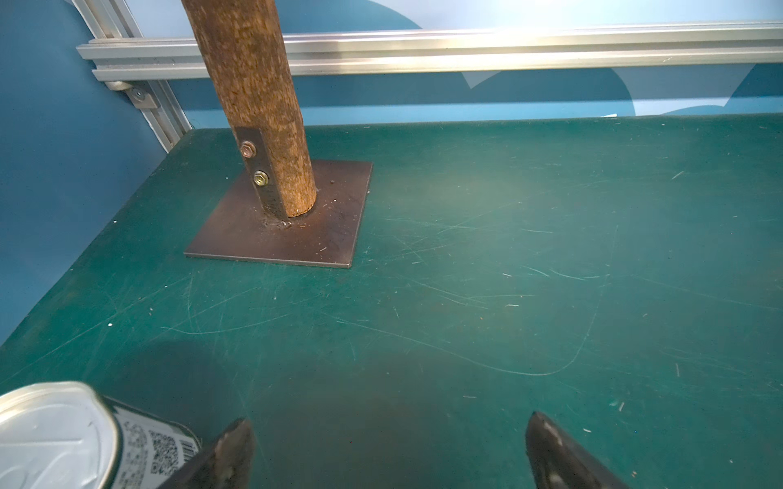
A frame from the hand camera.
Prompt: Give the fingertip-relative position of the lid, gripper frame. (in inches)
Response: left by 4.7 inches, then down by 0.3 inches, then forward by 0.1 inches

